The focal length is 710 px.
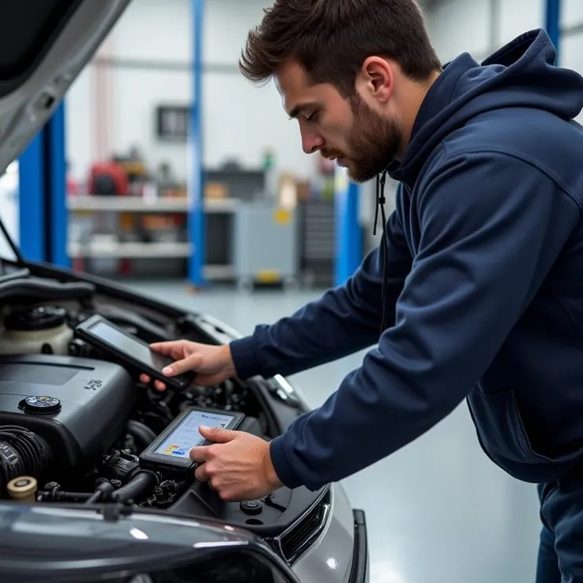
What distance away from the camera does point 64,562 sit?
757 millimetres

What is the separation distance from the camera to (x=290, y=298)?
288 inches

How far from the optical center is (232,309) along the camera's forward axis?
6.45 metres

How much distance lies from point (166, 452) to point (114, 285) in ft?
2.95

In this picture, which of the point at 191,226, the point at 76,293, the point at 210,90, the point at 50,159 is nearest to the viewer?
the point at 76,293

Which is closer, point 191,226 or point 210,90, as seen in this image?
point 191,226

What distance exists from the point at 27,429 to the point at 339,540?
0.54 metres

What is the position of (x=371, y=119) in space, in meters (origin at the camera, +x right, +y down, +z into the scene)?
(0.13, -0.28, 1.14)

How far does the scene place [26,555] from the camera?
76 cm

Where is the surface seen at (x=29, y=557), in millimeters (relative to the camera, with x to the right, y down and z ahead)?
(-282, 286, 756)

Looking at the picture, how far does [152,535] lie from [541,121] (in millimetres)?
765

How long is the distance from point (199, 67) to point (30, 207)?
178 inches

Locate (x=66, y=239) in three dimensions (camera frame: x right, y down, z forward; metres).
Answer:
(-1.18, -0.27, 3.64)

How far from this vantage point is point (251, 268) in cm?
782

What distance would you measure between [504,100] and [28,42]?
48.7 inches

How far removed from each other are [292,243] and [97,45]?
6.11 meters

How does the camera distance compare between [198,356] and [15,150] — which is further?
[15,150]

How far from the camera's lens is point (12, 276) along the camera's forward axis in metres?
1.70

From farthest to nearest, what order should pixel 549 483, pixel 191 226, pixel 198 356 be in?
pixel 191 226, pixel 198 356, pixel 549 483

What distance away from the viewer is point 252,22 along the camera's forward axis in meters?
9.45

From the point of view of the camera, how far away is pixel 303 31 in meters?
1.11

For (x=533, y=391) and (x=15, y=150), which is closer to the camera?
(x=533, y=391)

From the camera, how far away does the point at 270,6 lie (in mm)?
1225
